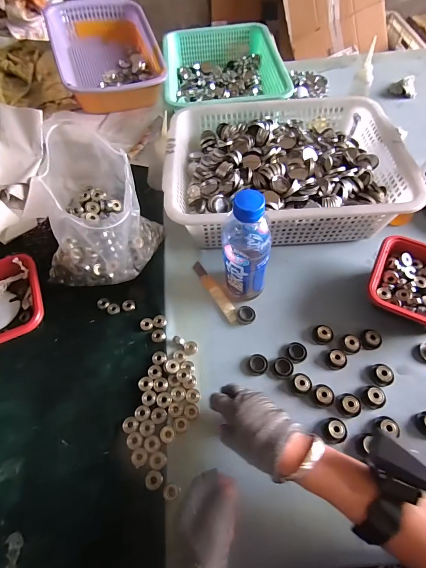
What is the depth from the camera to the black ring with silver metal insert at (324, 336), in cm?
49.8
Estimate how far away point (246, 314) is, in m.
0.521
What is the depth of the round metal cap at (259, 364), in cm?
48.0
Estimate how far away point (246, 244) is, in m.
0.435
